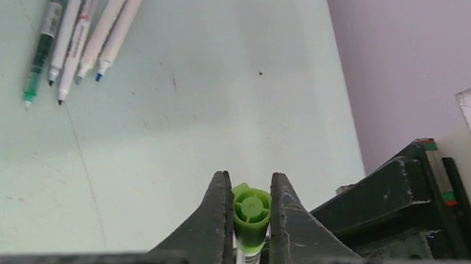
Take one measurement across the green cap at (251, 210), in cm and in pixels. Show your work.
Physical size ~ 1.9 cm
Opposite edges: (251, 187), (253, 252)
Size in pixels = sqrt((253 - 251)**2 + (252 - 187)**2) = 65 px
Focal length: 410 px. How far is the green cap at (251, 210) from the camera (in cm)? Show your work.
Distance from the camera = focal length * physical size / size in pixels = 410 * 1.9 / 65 = 12.0 cm
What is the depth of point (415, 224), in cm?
17.3
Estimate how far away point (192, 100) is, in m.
0.439
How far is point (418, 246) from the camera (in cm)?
16.3
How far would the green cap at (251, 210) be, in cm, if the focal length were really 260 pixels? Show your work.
Distance from the camera = focal length * physical size / size in pixels = 260 * 1.9 / 65 = 7.6 cm
